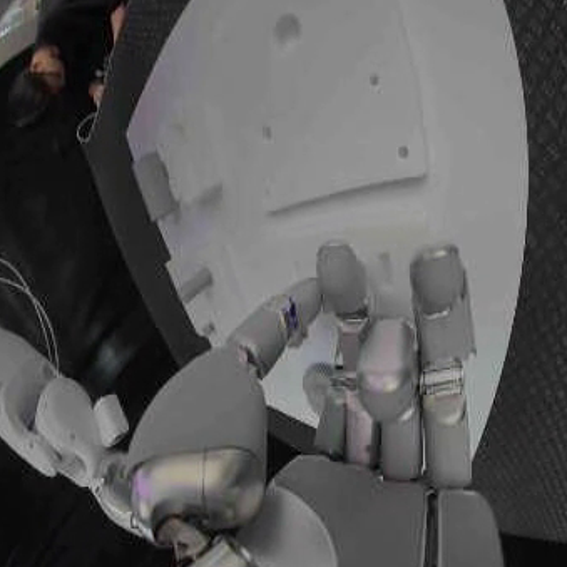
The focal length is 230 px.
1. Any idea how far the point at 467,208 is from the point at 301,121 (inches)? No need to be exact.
4 in.
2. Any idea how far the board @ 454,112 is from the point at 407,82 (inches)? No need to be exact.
1 in.
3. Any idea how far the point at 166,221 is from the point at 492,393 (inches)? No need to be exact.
15 in.
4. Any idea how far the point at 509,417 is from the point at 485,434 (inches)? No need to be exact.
1 in.
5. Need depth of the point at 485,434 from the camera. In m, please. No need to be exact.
0.12 m.
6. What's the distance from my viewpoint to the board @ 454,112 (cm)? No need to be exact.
8 cm.
